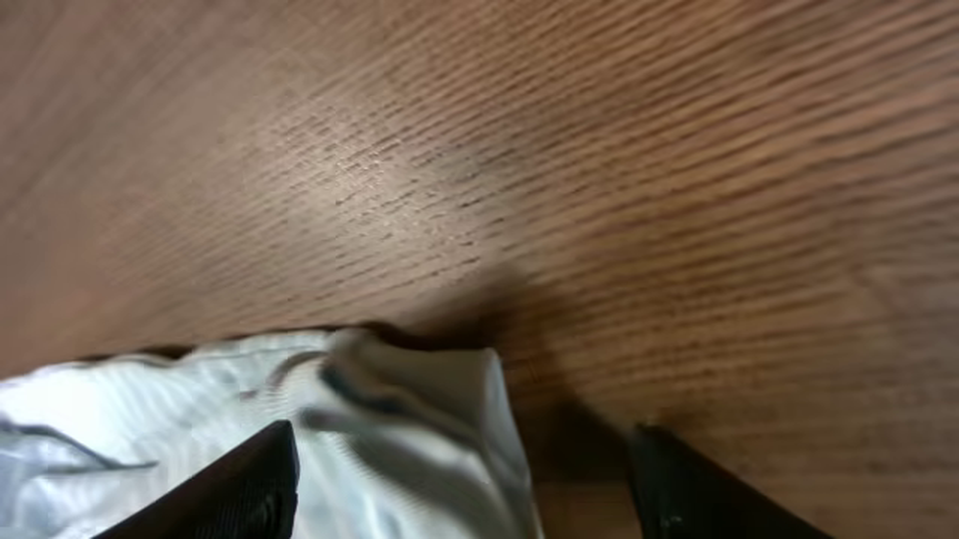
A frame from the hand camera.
Query: Does the striped cloth seen at x=117, y=424 appear on the left or right relative to the tool tip? Answer in a sentence.
Result: The answer is left.
Query: What is the forward (approach-axis) distance from the jaw tips to the striped cloth seen at x=117, y=424? Tell me briefly.
Result: 66 millimeters from the fingertips.
